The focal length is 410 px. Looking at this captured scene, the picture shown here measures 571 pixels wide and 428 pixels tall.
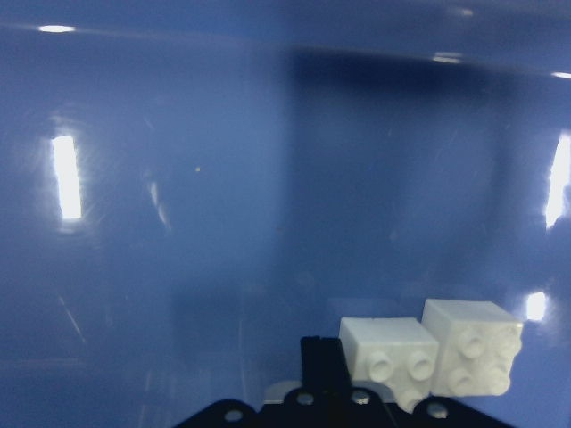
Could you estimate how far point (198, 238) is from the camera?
0.480 ft

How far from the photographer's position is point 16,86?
12.4cm

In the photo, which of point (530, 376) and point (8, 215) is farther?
point (530, 376)

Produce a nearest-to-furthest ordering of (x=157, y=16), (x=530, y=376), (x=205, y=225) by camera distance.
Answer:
(x=157, y=16), (x=205, y=225), (x=530, y=376)

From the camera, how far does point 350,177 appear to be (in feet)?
0.500

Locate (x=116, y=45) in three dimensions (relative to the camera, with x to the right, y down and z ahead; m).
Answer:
(-0.052, -0.052, 0.126)

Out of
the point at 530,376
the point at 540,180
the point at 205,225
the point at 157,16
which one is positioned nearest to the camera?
the point at 157,16

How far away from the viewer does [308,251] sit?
15.6 cm

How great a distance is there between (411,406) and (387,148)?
0.097 m

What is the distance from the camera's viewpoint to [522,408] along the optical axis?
198 mm

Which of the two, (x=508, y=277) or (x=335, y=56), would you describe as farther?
(x=508, y=277)

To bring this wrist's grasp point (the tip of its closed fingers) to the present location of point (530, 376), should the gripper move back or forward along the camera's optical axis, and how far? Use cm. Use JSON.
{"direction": "forward", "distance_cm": 3.4}

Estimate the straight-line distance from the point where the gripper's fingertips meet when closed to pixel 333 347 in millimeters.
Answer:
17

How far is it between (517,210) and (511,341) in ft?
0.172

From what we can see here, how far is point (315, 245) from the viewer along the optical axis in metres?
0.156

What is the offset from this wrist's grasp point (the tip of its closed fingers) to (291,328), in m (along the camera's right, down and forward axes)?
(-0.011, -0.013, 0.002)

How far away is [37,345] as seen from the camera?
5.65 inches

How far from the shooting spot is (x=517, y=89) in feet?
0.515

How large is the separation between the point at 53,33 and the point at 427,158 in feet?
0.429

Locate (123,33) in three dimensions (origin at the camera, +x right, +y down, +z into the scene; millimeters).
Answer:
(-50, -55, 125)

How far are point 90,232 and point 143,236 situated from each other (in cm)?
1.7

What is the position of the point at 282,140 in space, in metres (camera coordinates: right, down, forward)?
(-0.002, -0.026, 0.144)

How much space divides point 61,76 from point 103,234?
51 mm

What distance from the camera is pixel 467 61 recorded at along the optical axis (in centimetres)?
14.9

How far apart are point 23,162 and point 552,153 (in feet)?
0.636

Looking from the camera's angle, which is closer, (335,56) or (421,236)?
(335,56)

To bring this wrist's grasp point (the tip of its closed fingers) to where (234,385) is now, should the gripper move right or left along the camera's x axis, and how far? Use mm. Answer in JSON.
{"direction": "left", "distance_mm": 34}
